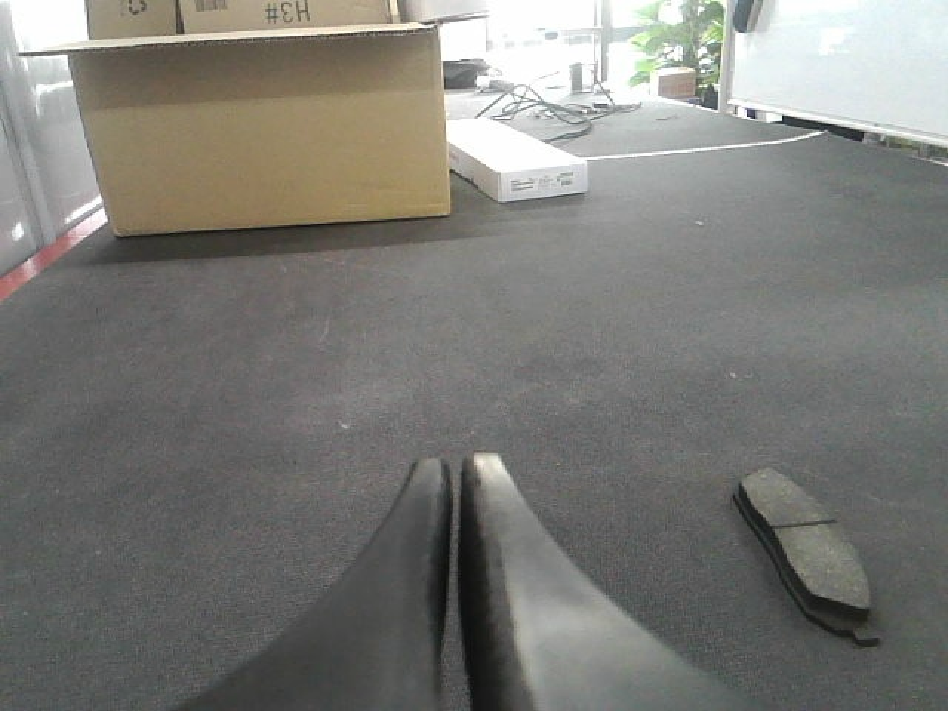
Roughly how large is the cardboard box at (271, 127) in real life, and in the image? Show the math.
Physical size ~ 45.8 cm
Edges: (87, 139), (443, 117)
Size in the image = sqrt((443 - 87)**2 + (139 - 117)**2) = 357 px
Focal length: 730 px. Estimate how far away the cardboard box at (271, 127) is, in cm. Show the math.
Depth = focal length * physical size / size in the image = 730 * 45.8 / 357 = 93.7 cm
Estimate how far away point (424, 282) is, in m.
0.774
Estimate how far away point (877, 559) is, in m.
0.356
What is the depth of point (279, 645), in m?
0.073
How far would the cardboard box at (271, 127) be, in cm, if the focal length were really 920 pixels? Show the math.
Depth = focal length * physical size / size in the image = 920 * 45.8 / 357 = 118.0 cm
